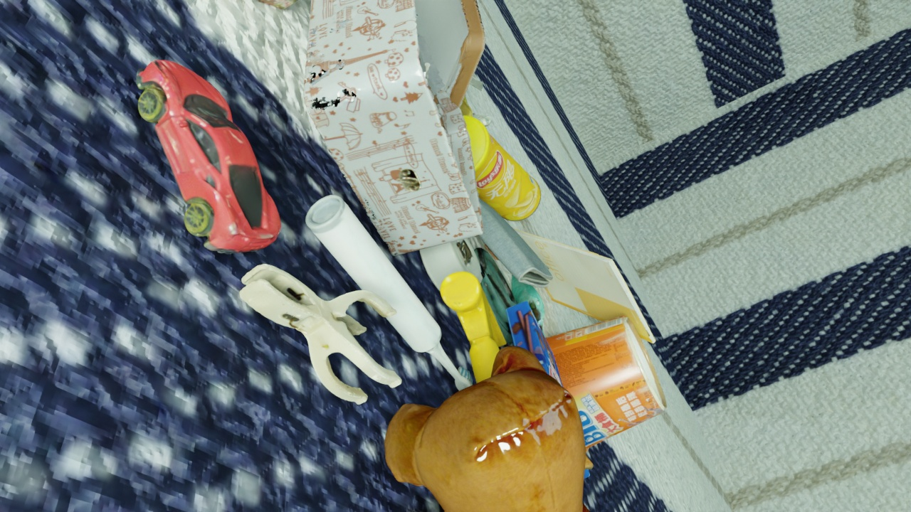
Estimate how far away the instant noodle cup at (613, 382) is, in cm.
78.9
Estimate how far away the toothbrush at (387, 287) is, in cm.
45.7
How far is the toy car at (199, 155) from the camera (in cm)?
32.9
